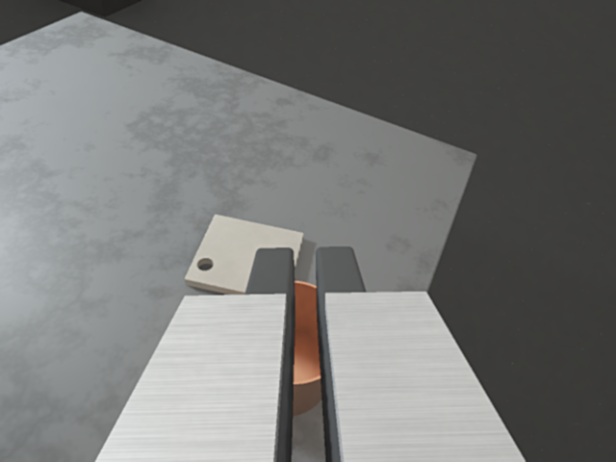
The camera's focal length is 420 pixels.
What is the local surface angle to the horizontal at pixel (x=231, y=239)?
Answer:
0°
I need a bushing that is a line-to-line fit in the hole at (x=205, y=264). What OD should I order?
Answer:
0.02m
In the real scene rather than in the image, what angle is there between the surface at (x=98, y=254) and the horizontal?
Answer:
0°
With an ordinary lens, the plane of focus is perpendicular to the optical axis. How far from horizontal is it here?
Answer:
41°
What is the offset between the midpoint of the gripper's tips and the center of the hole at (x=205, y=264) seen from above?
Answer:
0.21m
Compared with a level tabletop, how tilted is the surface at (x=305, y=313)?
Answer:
88°
